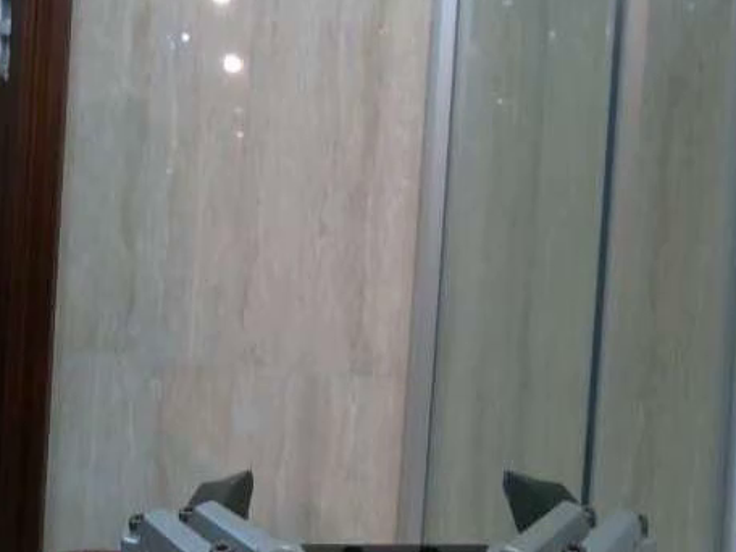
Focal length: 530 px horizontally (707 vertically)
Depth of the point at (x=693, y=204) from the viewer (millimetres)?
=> 338
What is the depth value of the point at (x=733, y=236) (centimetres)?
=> 31.7
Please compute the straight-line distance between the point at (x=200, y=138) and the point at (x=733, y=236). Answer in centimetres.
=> 56.9
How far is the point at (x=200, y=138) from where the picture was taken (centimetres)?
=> 66.9
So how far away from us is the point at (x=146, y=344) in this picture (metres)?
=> 0.655
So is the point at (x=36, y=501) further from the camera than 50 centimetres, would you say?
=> yes
